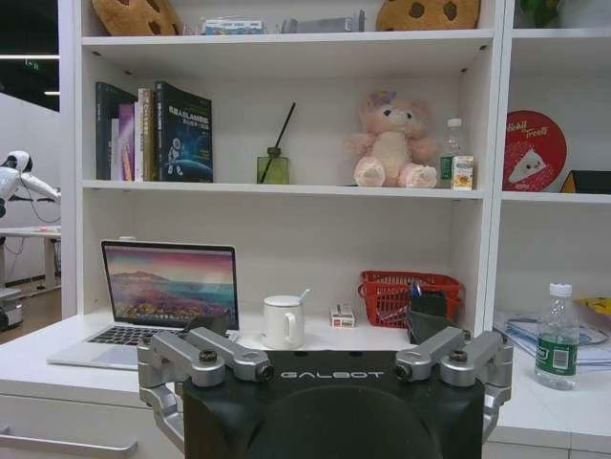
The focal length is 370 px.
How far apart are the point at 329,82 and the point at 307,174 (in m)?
0.263

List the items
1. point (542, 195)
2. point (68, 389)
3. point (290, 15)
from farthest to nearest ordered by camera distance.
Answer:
point (290, 15) → point (542, 195) → point (68, 389)

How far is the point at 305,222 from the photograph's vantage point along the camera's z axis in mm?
1081

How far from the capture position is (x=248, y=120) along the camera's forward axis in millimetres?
1079

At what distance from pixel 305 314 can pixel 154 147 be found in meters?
0.579

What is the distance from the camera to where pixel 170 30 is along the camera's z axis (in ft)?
3.216

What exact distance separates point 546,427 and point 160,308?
72.6 cm

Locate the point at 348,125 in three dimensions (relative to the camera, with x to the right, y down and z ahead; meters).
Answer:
(0.134, -0.299, 1.049)

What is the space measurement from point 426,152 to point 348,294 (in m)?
0.443

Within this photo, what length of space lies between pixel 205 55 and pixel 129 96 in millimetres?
272

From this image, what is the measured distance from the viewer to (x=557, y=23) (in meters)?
0.894

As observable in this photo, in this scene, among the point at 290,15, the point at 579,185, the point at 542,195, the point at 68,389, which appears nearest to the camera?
the point at 68,389

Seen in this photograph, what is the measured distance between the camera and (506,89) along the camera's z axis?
78.2 centimetres

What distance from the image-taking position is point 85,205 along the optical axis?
36.08 inches

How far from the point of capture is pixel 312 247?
108.4 centimetres

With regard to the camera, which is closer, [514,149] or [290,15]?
[514,149]

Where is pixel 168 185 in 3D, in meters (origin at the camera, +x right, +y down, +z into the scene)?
(-0.297, -0.105, 0.833)

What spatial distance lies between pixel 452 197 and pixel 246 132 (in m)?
0.602

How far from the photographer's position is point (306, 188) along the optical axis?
69.0 centimetres

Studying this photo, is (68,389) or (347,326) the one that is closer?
(68,389)

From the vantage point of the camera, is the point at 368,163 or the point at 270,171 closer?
the point at 368,163

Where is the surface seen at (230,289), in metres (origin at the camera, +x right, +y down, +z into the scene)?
(-0.150, 0.121, 0.790)

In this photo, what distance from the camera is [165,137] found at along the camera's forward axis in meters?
0.931
